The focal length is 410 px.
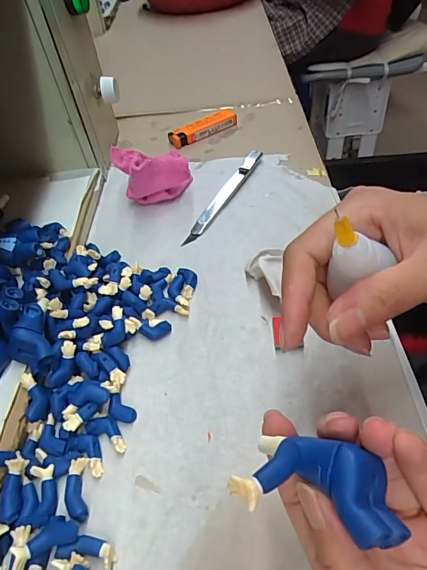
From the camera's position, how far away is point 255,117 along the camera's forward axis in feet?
1.59

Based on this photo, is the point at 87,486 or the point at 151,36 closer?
the point at 87,486

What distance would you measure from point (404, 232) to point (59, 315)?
0.668 feet

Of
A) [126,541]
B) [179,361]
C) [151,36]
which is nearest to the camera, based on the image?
[126,541]

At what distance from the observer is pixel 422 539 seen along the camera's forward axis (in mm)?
152

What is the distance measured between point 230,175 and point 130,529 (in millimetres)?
301

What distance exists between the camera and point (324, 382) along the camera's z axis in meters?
0.25

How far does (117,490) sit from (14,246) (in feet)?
0.60

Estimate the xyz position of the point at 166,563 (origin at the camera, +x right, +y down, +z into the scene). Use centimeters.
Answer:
(-2.2, 13.1, 19.3)

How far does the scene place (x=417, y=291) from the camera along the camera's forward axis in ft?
0.51

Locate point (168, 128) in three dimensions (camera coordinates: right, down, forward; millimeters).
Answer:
(-53, -184, 484)

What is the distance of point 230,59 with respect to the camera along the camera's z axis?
794 millimetres

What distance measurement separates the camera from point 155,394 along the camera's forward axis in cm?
25.3

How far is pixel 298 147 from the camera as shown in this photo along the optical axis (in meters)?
0.43

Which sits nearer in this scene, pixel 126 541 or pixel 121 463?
pixel 126 541

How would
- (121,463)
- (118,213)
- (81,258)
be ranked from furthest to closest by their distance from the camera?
(118,213), (81,258), (121,463)

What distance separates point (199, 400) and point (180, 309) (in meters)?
0.07

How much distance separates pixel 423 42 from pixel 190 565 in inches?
51.18

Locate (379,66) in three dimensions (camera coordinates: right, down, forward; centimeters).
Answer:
(43.9, -57.8, 108.6)

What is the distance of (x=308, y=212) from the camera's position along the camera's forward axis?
35.4 centimetres

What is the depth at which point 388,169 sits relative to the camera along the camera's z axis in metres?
0.67

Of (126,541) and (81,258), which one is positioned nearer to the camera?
(126,541)

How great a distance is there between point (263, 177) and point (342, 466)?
0.31m
